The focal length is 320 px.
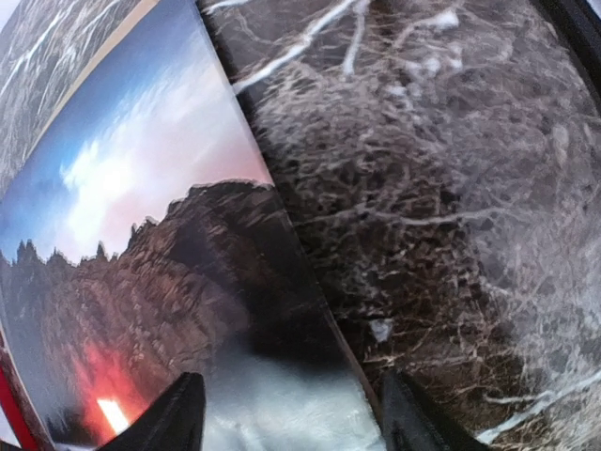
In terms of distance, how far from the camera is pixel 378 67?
94 mm

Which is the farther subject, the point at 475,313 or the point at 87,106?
the point at 87,106

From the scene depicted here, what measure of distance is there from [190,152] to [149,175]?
0.074 ft

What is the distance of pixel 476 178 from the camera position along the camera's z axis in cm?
8.5

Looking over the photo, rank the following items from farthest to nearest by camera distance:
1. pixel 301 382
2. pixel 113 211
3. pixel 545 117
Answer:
pixel 113 211 > pixel 301 382 > pixel 545 117

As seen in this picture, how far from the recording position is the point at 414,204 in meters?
0.09

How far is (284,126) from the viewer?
0.348ft

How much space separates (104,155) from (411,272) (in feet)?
0.46

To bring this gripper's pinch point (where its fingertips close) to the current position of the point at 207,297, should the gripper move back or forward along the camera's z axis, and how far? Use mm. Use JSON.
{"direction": "forward", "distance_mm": 21}

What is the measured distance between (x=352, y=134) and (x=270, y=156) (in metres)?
0.03

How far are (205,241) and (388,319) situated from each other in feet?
0.23

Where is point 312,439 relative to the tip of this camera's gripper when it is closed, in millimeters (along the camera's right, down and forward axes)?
(7, 28, 9)

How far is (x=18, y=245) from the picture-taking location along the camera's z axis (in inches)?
7.03

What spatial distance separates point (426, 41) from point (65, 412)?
11.94 inches

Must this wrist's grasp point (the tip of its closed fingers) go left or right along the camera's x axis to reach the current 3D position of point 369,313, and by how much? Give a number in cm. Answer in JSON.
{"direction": "right", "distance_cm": 2.4}

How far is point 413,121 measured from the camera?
0.09m

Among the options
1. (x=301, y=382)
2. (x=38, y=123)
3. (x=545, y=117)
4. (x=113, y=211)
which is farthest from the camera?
(x=38, y=123)

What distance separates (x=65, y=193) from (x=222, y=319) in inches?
4.70

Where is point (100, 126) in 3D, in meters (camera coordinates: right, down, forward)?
(-0.096, -0.050, 0.135)

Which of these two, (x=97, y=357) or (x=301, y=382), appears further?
(x=97, y=357)

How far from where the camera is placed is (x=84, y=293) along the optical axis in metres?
0.14

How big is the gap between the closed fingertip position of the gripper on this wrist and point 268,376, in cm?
1.7

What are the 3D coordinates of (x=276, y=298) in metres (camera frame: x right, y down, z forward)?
(-0.005, 0.024, 0.106)

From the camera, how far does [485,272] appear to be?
0.09 meters

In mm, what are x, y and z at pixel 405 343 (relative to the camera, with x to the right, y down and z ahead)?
(36, 37, 94)

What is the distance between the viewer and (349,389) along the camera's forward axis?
0.324 ft

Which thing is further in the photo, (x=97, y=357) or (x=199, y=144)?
(x=97, y=357)
